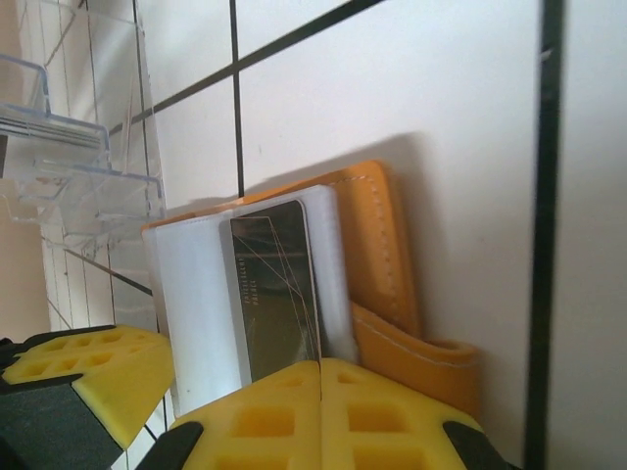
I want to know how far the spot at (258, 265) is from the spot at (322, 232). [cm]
2.9 centimeters
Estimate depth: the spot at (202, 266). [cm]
13.7 centimeters
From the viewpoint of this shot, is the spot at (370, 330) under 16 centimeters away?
yes
